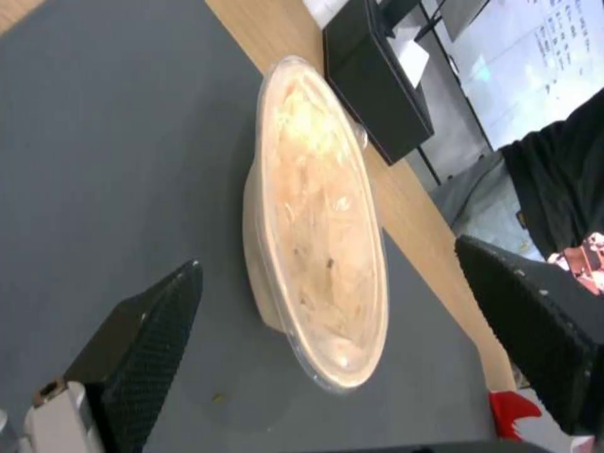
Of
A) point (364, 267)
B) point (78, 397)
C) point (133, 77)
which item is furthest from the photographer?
point (364, 267)

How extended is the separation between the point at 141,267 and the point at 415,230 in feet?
1.71

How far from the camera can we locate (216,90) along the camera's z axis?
286 mm

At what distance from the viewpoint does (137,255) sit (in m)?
0.18

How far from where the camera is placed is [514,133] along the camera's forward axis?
2590 mm

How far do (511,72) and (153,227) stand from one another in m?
2.96

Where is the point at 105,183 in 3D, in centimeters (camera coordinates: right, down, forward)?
(-11.8, -2.2, 18.4)

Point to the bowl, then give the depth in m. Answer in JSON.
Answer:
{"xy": [315, 227], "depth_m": 0.293}

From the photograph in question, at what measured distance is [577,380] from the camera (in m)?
0.07

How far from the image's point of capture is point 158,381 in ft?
0.29

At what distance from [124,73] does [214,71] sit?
0.300ft

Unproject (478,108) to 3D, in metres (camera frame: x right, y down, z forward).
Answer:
(1.503, -0.787, 2.600)

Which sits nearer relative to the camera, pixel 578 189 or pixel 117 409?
pixel 117 409

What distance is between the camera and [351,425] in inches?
11.15

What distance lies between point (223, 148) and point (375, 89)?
31.3 cm

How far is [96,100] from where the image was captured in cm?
19.5

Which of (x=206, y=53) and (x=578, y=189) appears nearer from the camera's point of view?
(x=206, y=53)

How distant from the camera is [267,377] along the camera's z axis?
0.23m
